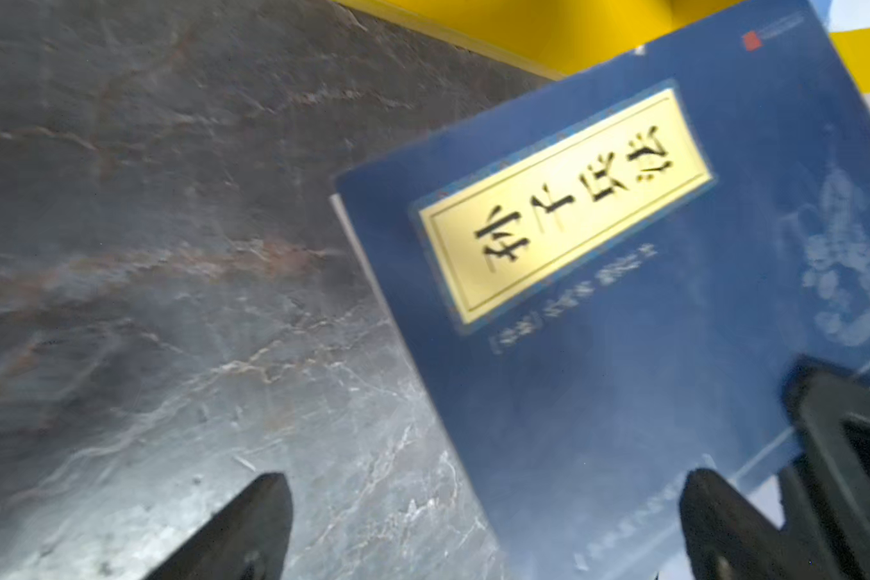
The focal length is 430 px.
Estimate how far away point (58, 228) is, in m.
0.096
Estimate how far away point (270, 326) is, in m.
0.136
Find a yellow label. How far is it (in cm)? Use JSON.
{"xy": [522, 222], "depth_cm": 11.9}
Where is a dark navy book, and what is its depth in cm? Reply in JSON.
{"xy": [663, 230], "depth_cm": 13.1}
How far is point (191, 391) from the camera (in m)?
0.118
